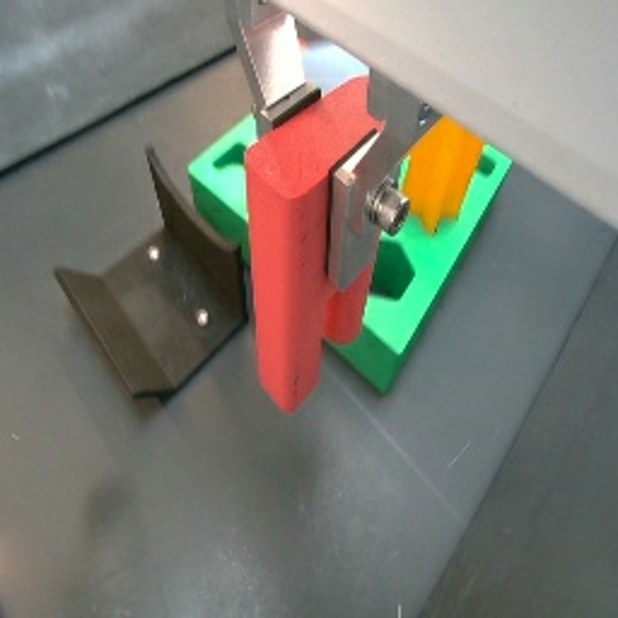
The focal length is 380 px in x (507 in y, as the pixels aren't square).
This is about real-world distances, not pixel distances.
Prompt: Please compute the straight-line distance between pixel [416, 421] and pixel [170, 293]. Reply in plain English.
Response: They're about 22.6 cm apart.

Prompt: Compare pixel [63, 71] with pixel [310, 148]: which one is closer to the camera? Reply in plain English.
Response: It's pixel [310, 148].

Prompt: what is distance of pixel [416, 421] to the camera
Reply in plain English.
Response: About 30.0 cm.

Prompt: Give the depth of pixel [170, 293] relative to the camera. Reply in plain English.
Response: About 33.7 cm from the camera.

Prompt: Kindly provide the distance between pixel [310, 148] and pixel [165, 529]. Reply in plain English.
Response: approx 22.5 cm

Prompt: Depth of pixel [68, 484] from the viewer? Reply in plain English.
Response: Depth: 26.8 cm.

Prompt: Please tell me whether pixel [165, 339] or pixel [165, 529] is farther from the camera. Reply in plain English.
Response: I'd go with pixel [165, 339].

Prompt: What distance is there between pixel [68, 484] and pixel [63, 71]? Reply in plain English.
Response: approx 35.4 cm

